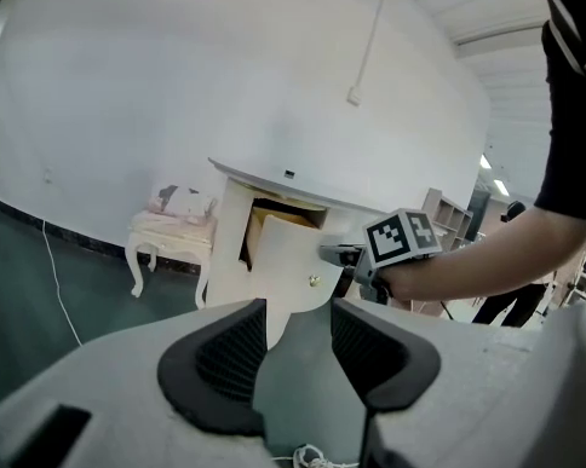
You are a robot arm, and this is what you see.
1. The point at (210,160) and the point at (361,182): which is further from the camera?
point at (361,182)
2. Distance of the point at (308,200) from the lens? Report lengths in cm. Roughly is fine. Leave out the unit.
42
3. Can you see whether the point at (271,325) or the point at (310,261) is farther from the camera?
point at (271,325)
